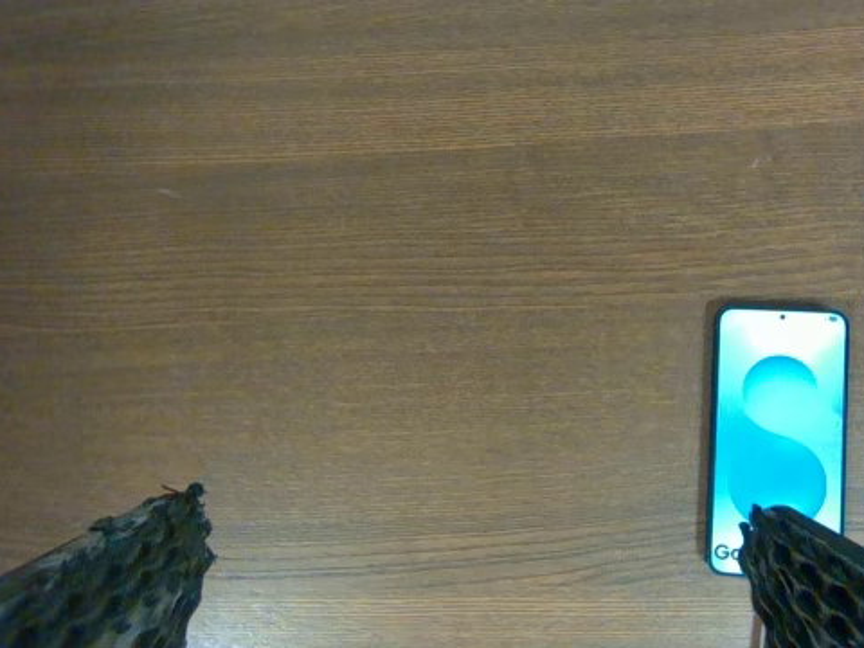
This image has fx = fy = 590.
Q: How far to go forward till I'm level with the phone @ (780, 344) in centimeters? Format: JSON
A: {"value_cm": 23.3}
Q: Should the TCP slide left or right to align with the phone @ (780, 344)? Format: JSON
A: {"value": "right"}
